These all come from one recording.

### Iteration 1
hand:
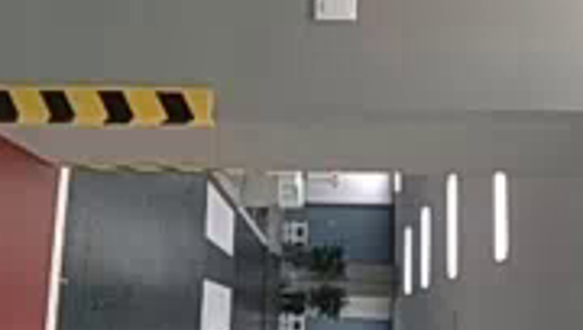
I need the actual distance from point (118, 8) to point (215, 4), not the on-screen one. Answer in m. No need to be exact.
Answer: Around 0.3 m, point to point.
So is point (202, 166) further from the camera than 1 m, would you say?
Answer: Yes.
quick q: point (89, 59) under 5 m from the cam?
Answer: Yes.

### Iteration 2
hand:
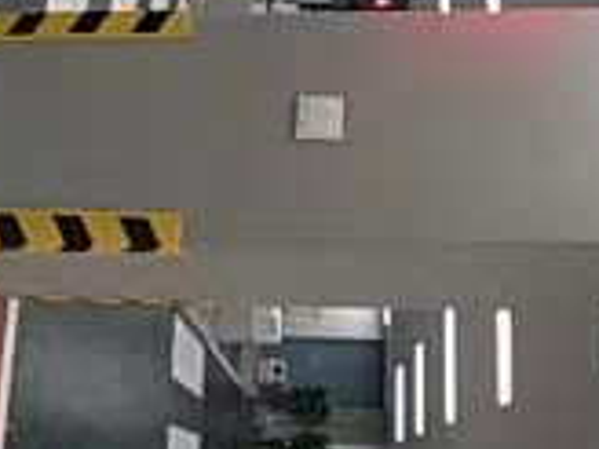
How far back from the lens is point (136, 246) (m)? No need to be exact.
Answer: Its depth is about 2.1 m.
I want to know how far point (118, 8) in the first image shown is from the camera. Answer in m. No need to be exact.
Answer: It's about 2.2 m away.
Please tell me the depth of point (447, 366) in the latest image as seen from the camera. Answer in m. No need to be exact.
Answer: The camera is 8.5 m from point (447, 366) in the latest image.
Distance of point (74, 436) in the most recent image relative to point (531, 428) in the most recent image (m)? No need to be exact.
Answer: Approximately 3.2 m.
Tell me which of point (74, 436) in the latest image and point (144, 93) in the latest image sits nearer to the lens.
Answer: Going with point (144, 93) in the latest image.
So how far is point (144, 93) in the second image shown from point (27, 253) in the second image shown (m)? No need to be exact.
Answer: Just about 0.6 m.
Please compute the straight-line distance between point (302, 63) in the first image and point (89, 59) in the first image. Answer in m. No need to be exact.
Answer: Best guess: 0.7 m.
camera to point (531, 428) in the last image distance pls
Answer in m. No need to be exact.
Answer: It's about 5.6 m away.
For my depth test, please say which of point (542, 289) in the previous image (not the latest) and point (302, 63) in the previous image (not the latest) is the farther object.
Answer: It's point (542, 289) in the previous image (not the latest).
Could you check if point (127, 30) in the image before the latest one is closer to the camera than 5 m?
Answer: Yes.
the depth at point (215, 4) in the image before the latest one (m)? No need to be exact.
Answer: Maybe 2.2 m.
